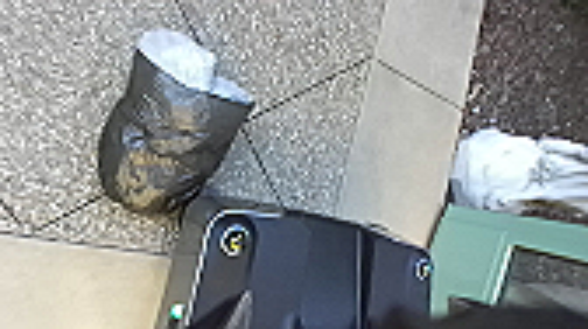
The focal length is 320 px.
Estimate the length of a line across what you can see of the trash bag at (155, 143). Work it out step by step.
Actual span ≈ 37.8 cm
Edge pixels: (123, 201), (208, 52)
Span in the image = √((208 - 123)² + (201 - 52)²) = 172 px
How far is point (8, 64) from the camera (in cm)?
65.8
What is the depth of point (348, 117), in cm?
111.0
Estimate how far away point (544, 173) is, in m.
1.238
